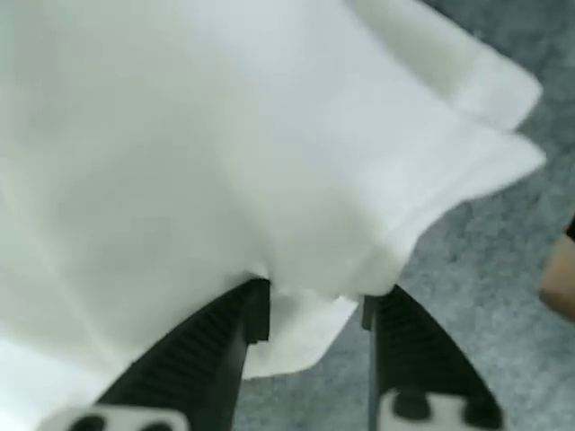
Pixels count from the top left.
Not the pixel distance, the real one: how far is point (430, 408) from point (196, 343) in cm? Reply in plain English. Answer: 6.0 cm or so.
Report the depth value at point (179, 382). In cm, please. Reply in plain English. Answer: 9.7 cm from the camera.
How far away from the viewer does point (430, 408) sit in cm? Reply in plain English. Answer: The depth is 8.2 cm.
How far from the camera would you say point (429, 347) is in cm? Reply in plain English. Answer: The depth is 10.3 cm.
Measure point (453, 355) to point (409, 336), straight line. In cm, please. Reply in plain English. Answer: My estimate is 1.1 cm.
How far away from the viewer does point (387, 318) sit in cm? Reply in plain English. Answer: It's roughly 11.5 cm from the lens.
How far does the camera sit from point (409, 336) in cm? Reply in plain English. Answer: Looks like 10.7 cm.
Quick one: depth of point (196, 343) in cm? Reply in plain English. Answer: Its depth is about 11.0 cm.
